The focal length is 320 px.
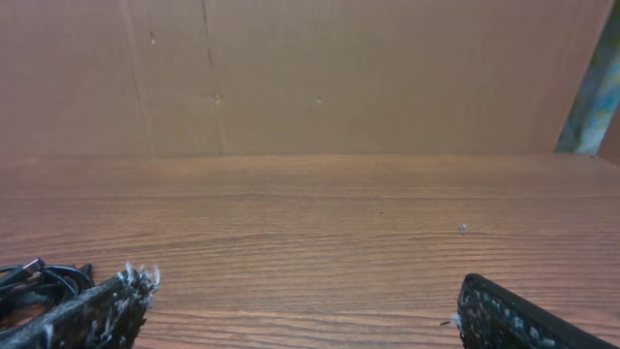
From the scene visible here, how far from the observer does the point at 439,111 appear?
1.934 feet

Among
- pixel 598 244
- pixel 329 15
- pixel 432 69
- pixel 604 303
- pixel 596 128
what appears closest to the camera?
pixel 604 303

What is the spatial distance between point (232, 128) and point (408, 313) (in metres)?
0.458

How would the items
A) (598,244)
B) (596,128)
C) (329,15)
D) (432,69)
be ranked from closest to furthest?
(598,244)
(329,15)
(432,69)
(596,128)

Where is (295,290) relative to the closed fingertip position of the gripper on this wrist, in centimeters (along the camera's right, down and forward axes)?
(-1.1, 8.5, 22.5)

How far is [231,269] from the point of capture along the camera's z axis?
349 mm

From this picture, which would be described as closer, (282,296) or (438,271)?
(282,296)

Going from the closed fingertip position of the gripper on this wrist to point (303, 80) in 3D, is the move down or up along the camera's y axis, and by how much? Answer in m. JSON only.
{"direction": "up", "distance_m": 0.202}

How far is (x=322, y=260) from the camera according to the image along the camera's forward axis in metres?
0.358

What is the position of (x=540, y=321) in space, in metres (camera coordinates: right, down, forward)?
(0.048, 0.031, 0.065)

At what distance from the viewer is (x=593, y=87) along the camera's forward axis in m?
0.562

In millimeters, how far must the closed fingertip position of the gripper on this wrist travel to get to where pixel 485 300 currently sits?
49

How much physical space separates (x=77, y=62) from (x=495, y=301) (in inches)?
28.10

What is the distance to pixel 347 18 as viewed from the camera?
1.722 ft

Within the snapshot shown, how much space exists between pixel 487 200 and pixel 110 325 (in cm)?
49.9

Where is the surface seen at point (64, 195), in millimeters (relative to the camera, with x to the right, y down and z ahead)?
(-393, 36, 504)

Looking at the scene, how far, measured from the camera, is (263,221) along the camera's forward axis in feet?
1.402

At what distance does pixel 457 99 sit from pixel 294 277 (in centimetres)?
45.5

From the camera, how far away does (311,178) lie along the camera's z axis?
0.535m

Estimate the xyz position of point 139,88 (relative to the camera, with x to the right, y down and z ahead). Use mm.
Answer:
(-315, -158, 585)

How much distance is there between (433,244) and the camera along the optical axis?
37.6cm

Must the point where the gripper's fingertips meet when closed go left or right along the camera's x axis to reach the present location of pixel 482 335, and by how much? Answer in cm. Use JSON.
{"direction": "right", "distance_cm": 4.7}

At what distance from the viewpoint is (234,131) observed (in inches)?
24.35

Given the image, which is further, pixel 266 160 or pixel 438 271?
pixel 266 160

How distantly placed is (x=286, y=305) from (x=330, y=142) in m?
0.378

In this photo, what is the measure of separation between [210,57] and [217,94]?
0.215 ft
